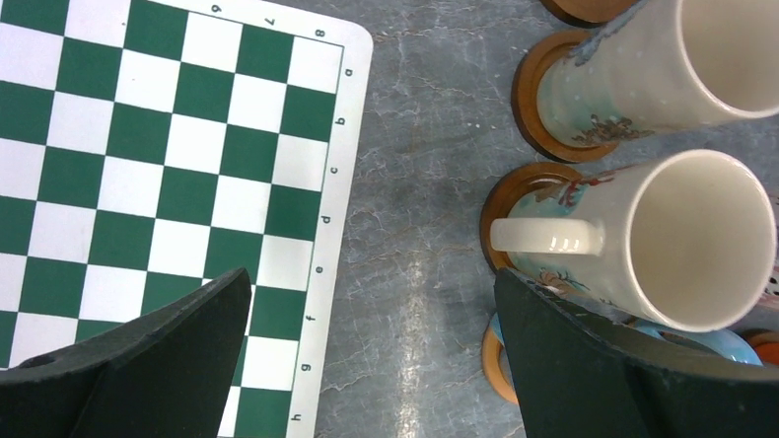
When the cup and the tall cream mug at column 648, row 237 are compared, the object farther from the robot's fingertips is the tall cream mug.
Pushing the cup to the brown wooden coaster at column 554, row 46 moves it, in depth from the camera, farther
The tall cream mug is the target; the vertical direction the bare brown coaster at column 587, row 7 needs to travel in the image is down.
